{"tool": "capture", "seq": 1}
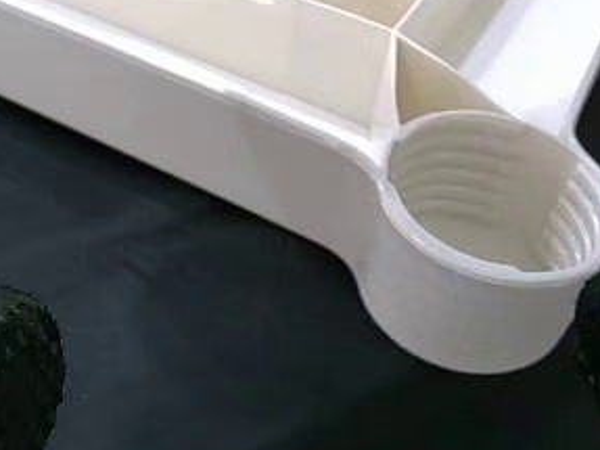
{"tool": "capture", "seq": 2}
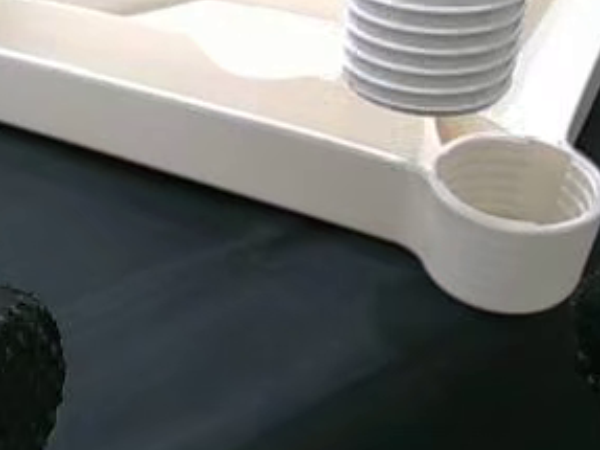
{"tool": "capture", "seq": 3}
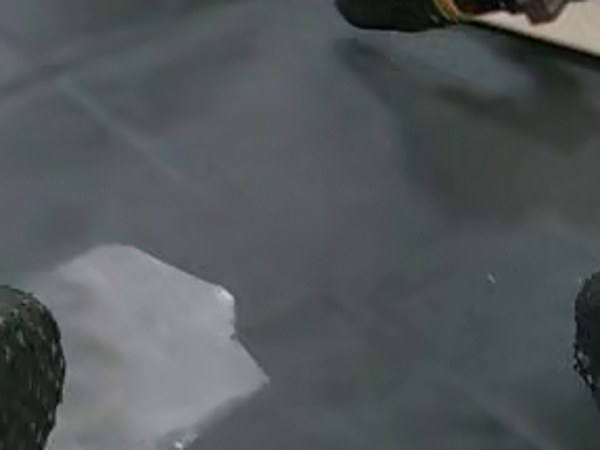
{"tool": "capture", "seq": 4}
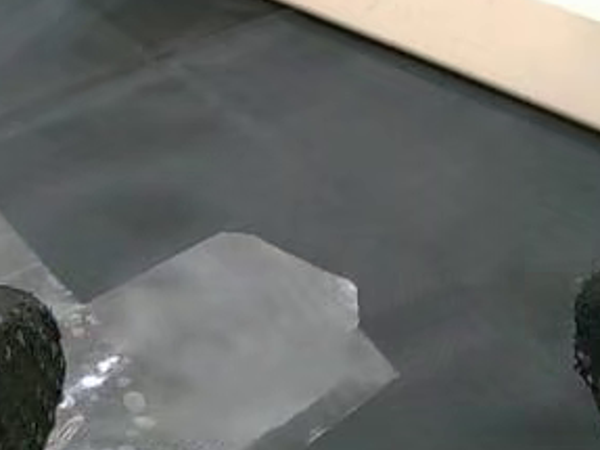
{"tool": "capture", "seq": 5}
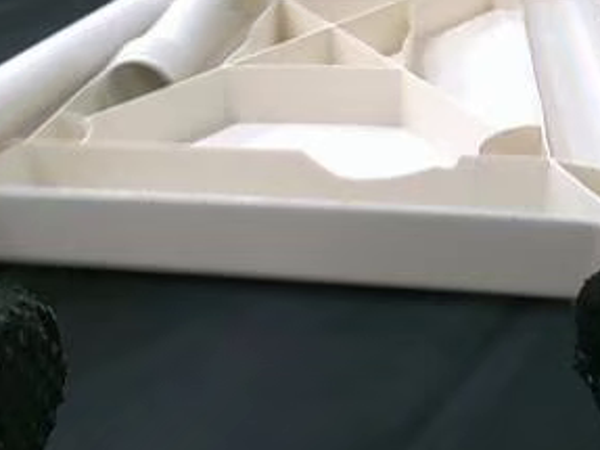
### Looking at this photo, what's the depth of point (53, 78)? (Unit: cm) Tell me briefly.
The camera is separated from point (53, 78) by 41.0 centimetres.

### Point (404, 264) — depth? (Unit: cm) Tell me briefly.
Point (404, 264) lies at roughly 30.8 centimetres from the camera.

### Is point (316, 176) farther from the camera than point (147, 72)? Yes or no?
no

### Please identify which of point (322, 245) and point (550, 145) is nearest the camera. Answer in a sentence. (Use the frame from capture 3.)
Of point (322, 245) and point (550, 145), nearest the camera position is point (322, 245).

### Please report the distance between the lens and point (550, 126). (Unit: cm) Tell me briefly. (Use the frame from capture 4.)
Along the camera's viewing axis, point (550, 126) is 24.8 centimetres out.

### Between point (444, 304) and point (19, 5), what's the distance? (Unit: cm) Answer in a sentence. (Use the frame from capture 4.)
In the real scene, point (444, 304) and point (19, 5) are separated by 14.6 centimetres, point to point.

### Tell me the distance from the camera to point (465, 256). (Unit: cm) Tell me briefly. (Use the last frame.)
Judging by eye, point (465, 256) is 30.3 centimetres from the camera.

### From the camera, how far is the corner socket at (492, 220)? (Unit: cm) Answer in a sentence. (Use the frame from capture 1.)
Judging by eye, the corner socket at (492, 220) is 18.2 centimetres from the camera.

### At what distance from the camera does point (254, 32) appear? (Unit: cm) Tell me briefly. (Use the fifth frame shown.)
The distance between the lens and point (254, 32) is 53.2 centimetres.

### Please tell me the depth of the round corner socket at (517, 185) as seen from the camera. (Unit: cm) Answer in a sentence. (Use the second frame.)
The picture puts the round corner socket at (517, 185) at a depth of 25.1 centimetres.

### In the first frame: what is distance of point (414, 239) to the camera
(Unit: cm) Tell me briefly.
The range from the camera to point (414, 239) is 15.6 centimetres.

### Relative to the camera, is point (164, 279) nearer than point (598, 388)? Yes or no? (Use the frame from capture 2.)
no

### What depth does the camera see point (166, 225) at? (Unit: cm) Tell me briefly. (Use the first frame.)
Point (166, 225) sits 19.6 centimetres from the camera.

